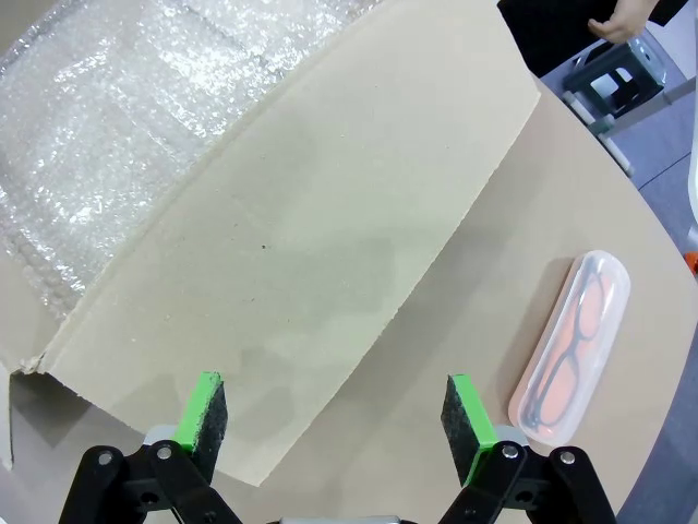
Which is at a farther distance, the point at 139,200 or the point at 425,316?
the point at 425,316

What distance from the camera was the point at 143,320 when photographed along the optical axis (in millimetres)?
140

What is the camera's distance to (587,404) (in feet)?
0.927

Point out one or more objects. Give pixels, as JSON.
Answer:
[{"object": "pink glasses case", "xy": [573, 344]}]

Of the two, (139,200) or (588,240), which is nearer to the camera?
(139,200)

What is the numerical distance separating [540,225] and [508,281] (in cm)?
5.6

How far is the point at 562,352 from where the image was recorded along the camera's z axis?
0.280 meters

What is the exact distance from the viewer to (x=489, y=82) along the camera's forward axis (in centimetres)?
21.7

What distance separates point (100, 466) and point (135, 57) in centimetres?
26.3

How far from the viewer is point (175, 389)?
154 millimetres

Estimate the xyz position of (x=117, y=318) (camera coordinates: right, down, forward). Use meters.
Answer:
(-0.090, 0.018, 0.134)

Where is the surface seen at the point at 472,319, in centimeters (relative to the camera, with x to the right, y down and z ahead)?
(8.6, 3.4, 26.6)

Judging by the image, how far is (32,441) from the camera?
193mm

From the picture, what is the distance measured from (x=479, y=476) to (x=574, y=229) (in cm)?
27.8

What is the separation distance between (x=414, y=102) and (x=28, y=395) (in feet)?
1.002

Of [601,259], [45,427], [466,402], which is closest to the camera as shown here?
[466,402]

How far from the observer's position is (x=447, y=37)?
19.0 centimetres

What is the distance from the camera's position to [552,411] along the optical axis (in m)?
0.274
